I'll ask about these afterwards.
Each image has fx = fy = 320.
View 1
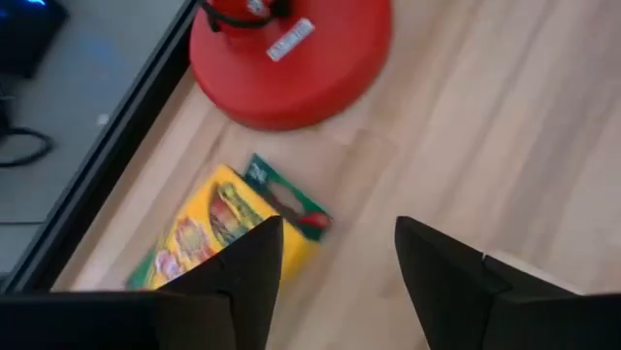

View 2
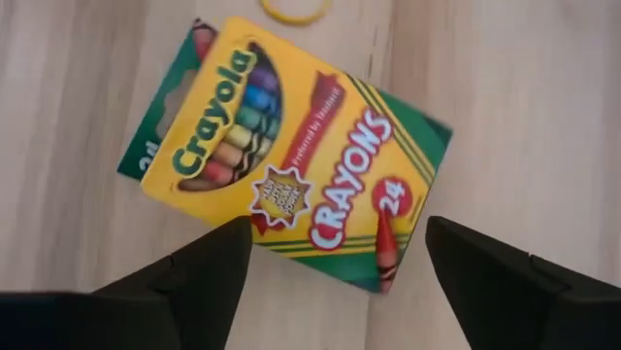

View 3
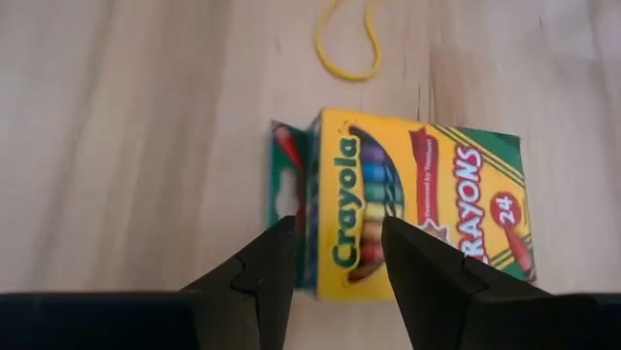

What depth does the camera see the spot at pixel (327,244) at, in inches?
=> Approximately 4.6 inches.
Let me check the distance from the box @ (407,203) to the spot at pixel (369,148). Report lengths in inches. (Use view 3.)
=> Approximately 1.1 inches.
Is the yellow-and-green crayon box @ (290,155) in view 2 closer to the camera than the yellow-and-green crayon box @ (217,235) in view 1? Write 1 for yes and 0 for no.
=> 1
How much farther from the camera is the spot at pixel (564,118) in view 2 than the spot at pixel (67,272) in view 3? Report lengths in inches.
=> 2.1 inches.
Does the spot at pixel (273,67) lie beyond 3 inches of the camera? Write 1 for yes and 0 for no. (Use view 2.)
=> 1
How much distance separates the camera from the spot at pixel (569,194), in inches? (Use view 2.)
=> Approximately 6.5 inches.
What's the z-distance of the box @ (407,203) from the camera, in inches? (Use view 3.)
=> Approximately 4.9 inches.
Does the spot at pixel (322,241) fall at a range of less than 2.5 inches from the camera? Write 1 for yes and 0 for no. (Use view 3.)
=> 0
